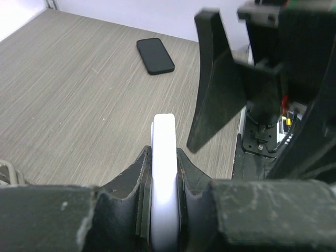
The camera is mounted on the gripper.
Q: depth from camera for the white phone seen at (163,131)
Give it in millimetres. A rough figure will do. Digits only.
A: 108
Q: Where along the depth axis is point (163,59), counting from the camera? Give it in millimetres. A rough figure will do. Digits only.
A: 568
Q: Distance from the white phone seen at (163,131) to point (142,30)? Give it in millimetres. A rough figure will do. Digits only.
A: 645
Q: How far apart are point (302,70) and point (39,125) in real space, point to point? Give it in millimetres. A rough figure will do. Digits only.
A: 471
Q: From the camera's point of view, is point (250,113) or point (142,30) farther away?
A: point (142,30)
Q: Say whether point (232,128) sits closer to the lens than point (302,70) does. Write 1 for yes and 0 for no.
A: 0
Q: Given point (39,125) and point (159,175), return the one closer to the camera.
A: point (159,175)
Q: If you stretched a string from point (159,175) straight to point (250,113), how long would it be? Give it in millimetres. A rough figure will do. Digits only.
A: 415
